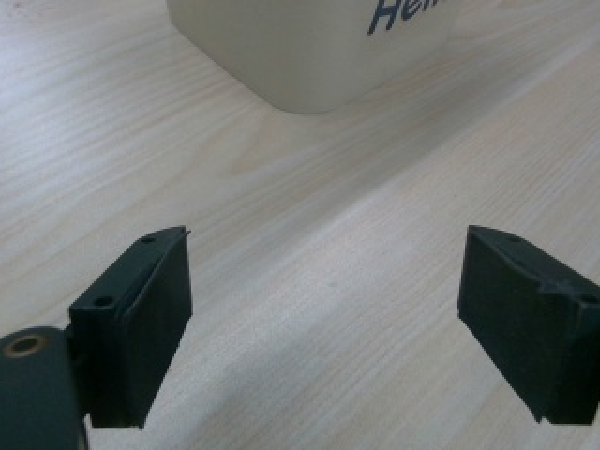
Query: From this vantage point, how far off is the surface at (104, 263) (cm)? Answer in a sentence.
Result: I'd say 15.7cm.
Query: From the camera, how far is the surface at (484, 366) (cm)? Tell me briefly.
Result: 14.5cm, roughly.
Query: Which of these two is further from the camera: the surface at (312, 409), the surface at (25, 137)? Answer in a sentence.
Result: It would be the surface at (25, 137).
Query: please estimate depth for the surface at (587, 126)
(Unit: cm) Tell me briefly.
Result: Looks like 22.7cm.
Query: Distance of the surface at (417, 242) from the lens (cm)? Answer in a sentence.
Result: The surface at (417, 242) sits about 17.4cm away.
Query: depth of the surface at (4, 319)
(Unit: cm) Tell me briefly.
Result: Estimated at 14.1cm.
